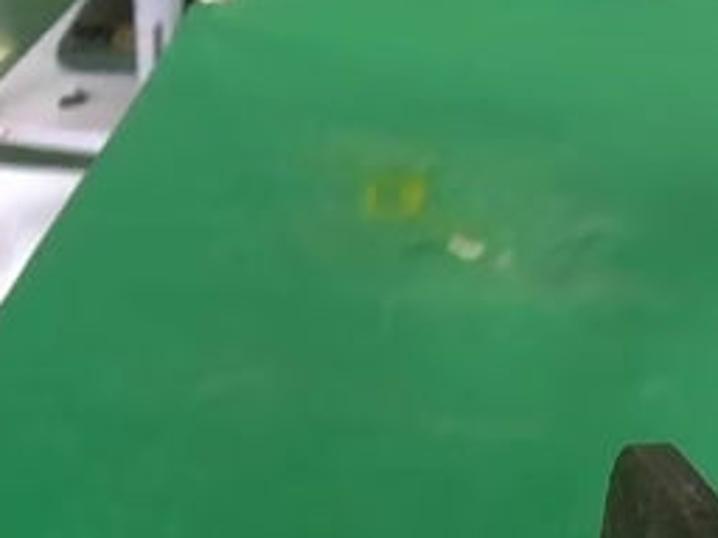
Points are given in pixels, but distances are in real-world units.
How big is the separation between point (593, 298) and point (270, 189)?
168 millimetres

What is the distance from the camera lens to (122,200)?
0.606 m

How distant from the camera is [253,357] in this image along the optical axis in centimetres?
50.6

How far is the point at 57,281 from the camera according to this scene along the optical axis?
0.545 metres

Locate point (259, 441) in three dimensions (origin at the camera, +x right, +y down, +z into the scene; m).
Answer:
(-0.039, 0.066, 0.464)

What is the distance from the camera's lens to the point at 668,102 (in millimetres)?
710

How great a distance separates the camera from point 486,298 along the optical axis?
0.550 m

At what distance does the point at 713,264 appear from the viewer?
0.580 m

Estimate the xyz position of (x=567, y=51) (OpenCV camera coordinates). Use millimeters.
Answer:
(116, -124, 761)

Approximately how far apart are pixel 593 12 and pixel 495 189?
0.226 meters

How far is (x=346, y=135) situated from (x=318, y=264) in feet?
0.404

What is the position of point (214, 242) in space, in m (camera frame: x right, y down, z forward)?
(-0.069, -0.012, 0.577)

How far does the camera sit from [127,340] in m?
0.511

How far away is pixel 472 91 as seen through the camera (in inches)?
28.23

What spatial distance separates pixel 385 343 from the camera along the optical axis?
520 mm
